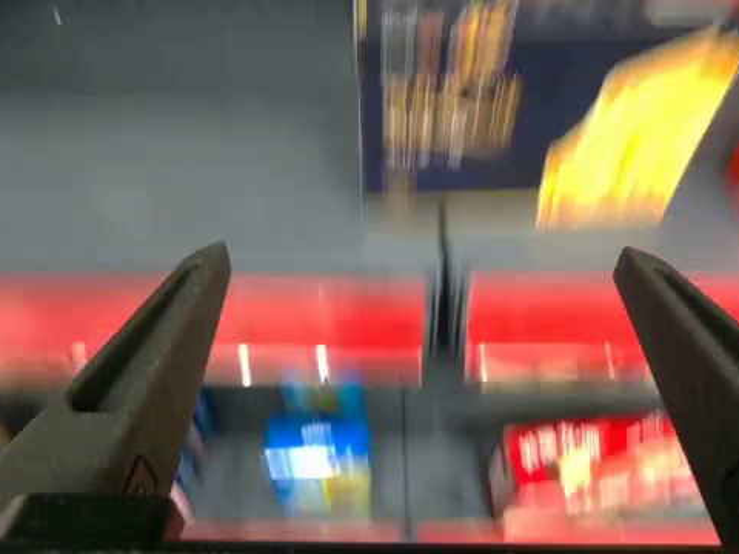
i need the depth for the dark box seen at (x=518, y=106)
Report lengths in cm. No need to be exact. about 21 centimetres
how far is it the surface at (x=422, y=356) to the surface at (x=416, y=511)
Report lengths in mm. about 388 millimetres
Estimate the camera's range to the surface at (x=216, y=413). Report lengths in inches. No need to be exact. about 24 inches
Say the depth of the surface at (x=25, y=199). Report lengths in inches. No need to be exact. about 11 inches
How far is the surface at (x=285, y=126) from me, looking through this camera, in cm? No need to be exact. about 31 centimetres
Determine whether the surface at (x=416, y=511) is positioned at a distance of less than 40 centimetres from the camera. no
